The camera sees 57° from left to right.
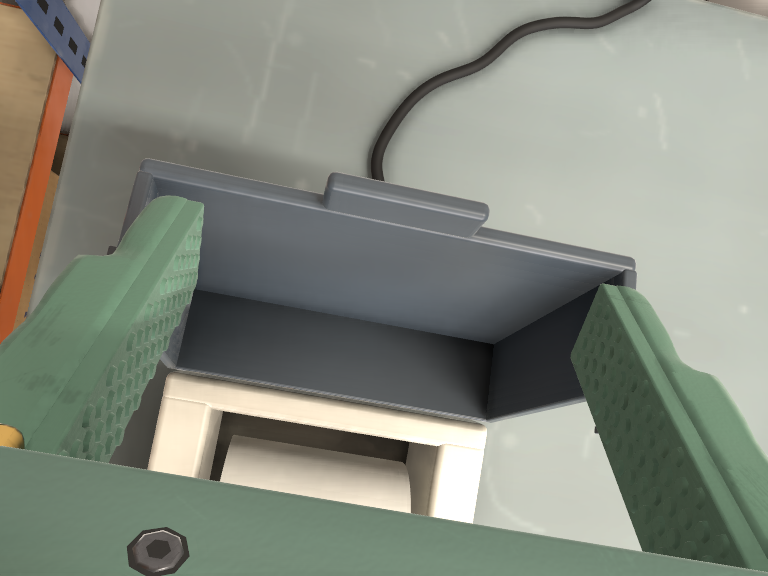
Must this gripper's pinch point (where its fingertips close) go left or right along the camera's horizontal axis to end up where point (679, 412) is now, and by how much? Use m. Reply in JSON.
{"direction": "right", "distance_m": 0.045}

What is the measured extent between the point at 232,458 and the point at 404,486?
0.069m

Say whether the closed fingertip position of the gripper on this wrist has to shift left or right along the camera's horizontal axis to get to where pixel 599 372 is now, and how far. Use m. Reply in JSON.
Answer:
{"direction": "right", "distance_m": 0.040}

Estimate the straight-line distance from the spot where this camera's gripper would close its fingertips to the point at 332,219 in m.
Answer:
0.040

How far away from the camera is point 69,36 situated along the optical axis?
59.5cm

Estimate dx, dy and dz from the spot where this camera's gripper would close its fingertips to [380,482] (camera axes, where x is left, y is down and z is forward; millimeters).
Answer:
(4, 79, 132)

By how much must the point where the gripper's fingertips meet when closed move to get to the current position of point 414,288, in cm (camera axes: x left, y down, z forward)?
(-0.7, 0.1, 8.2)

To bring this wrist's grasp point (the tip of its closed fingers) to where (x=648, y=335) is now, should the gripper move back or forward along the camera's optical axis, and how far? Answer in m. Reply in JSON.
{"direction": "back", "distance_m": 0.018}

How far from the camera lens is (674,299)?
15.34 inches

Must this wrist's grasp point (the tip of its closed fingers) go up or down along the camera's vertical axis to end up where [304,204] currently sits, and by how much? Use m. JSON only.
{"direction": "up", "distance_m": 0.020}

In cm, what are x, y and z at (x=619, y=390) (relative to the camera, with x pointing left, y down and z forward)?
(-4.4, 1.9, 13.3)

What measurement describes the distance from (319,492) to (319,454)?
0.024m

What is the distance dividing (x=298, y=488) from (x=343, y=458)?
2.9 centimetres

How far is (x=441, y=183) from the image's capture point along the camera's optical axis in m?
0.377

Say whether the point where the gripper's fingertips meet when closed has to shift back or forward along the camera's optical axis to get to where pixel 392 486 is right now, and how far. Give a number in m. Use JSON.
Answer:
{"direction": "forward", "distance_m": 0.132}

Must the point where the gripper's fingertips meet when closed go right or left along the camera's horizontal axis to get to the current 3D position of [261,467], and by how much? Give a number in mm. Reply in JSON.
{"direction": "left", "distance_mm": 51}

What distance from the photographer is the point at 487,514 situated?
0.366 m

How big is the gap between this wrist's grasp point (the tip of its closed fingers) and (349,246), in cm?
5.4

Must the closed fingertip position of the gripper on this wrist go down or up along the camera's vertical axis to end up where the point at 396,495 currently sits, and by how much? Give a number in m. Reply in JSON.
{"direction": "down", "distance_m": 0.083}

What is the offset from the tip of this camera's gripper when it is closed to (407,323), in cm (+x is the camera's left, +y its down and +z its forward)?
(-0.6, 1.5, 13.1)
